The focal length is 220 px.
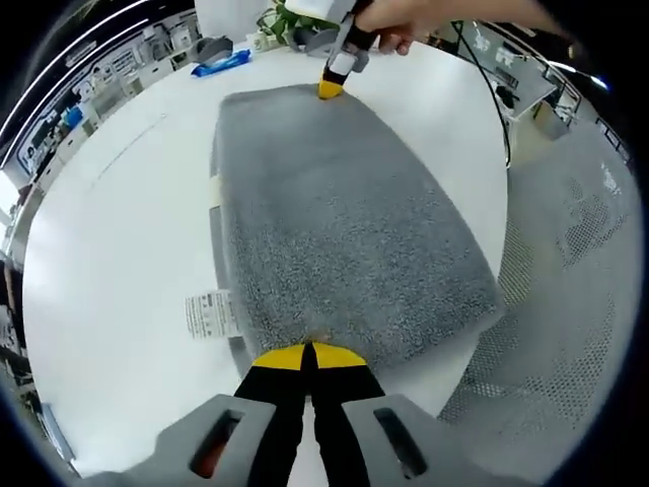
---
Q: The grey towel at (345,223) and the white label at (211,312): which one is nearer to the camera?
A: The white label is closest.
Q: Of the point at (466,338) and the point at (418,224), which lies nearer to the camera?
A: Pretty sure it's the point at (466,338).
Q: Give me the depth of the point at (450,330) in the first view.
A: About 10.9 cm.
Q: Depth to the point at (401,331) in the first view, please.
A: Close to 11.2 cm.
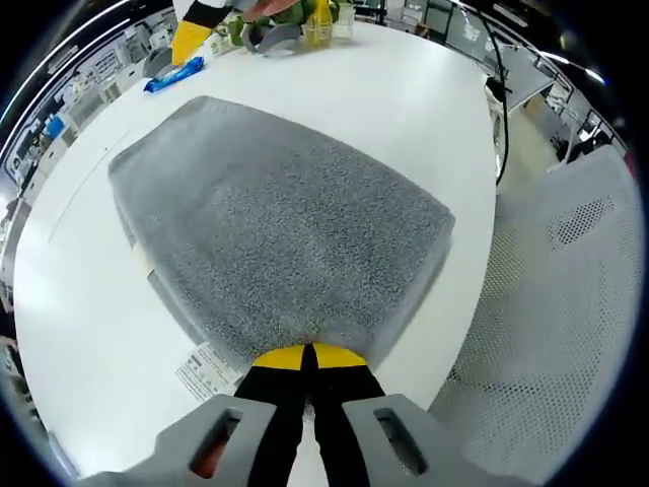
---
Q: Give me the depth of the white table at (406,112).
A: Its depth is about 23.1 cm.
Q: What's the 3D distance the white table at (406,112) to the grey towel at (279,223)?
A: Roughly 23.8 cm in a straight line.
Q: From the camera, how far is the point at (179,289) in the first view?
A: Roughly 14.1 cm.
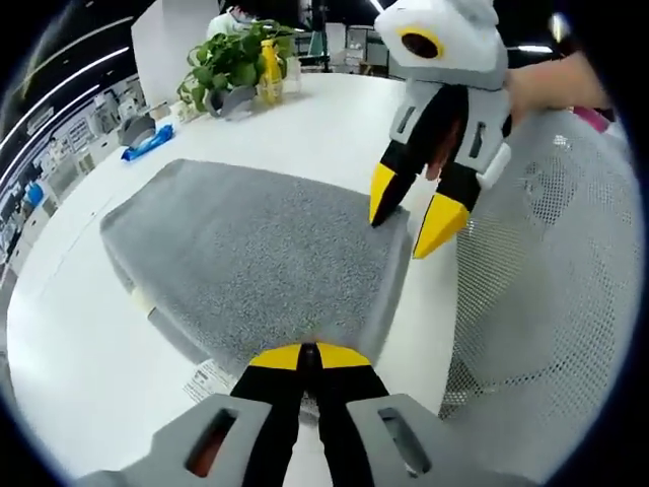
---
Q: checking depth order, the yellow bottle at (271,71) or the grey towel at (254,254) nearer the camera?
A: It's the grey towel.
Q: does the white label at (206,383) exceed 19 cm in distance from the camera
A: Nope
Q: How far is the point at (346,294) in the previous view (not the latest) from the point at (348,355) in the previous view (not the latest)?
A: Around 3.9 cm.
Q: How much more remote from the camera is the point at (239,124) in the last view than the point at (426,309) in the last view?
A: By about 27.2 cm.
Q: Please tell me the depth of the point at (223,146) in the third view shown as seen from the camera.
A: About 33.6 cm from the camera.
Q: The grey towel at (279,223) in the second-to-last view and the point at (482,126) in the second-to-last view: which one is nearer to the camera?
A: That would be the grey towel at (279,223) in the second-to-last view.
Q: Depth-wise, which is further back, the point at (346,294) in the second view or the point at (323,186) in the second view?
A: The point at (323,186) in the second view, it's more distant.
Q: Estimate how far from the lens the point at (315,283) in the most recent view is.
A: Looks like 14.7 cm.
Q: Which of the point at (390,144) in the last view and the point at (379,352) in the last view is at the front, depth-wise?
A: The point at (379,352) in the last view is nearer the lens.
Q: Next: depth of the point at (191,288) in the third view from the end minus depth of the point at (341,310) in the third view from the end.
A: It's 2.4 cm deeper.
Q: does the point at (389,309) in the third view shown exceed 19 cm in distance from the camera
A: Nope
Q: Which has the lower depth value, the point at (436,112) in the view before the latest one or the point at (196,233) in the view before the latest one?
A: The point at (196,233) in the view before the latest one.
